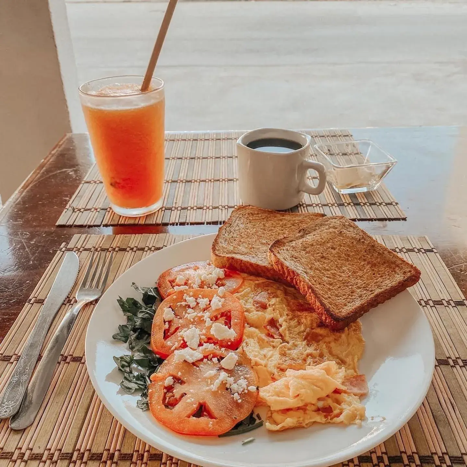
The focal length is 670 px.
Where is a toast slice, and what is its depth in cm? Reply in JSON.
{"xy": [340, 269], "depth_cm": 59.7}
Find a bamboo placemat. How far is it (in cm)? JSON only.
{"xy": [215, 187], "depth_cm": 75.8}
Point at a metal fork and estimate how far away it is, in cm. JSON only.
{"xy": [59, 342], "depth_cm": 53.4}
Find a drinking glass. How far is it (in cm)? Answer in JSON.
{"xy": [127, 140], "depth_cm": 65.8}
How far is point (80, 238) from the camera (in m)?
0.667
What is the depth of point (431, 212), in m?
0.704
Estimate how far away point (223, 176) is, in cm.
78.1
